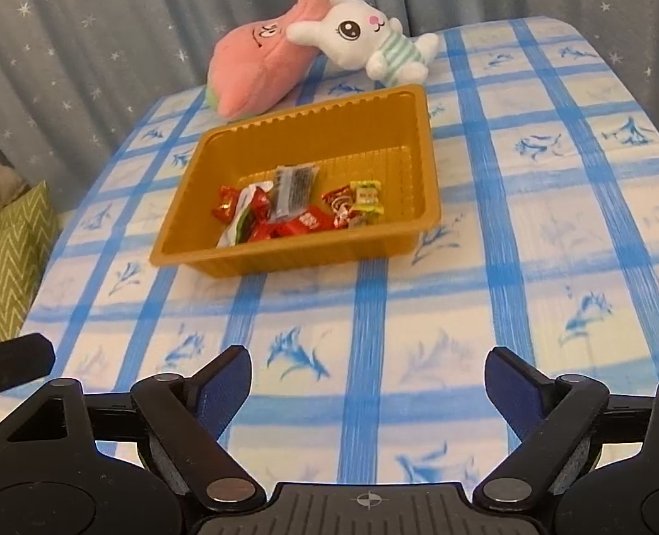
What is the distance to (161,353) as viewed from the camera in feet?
1.42

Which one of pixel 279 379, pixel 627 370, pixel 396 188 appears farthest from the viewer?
pixel 396 188

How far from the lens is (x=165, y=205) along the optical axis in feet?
1.95

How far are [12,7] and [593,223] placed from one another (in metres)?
1.12

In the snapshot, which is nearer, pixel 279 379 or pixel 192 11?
pixel 279 379

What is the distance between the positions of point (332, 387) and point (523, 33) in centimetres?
62.3

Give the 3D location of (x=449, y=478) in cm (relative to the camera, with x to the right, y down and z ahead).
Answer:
(7.6, 14.0, 28.1)

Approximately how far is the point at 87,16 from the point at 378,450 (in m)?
0.96

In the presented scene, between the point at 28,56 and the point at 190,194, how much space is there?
0.74m

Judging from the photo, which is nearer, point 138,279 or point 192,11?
point 138,279

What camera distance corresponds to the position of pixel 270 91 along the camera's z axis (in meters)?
0.62

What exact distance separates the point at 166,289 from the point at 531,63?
557 mm

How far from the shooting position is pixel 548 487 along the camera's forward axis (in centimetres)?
5.7

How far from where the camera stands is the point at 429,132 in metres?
0.42

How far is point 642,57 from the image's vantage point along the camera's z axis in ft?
2.30

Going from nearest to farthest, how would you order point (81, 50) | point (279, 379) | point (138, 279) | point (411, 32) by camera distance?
point (279, 379)
point (138, 279)
point (411, 32)
point (81, 50)

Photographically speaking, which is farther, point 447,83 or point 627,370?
point 447,83

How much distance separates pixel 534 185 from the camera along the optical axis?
423 millimetres

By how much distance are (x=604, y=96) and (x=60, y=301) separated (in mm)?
726

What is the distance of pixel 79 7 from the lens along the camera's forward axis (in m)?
0.76

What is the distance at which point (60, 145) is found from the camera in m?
1.08

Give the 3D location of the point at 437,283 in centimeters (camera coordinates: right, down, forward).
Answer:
(9.0, 1.4, 39.0)

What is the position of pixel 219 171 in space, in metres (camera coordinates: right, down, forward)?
(-0.131, -0.112, 0.544)
